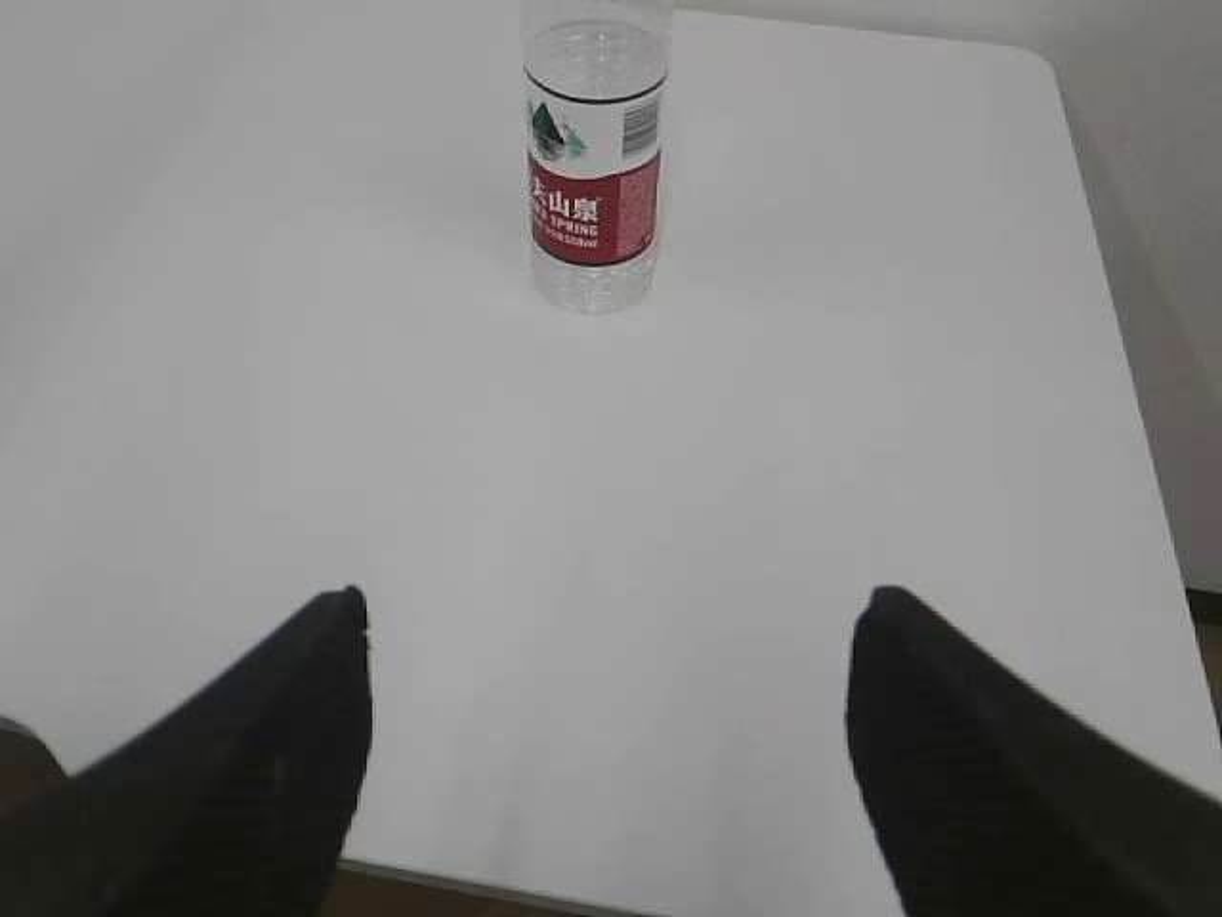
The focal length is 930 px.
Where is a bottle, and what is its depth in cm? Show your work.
Pixel: (594, 163)
Edges: (527, 156), (659, 156)
Size in the image = 659 − 527 = 132 px
Actual size ≈ 6.0 cm
Depth = focal length × actual size / size in the image = 930 × 6.0 / 132 = 42.3 cm
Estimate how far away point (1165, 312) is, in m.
0.808
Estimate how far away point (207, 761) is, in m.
0.076
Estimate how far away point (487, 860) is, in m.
0.319
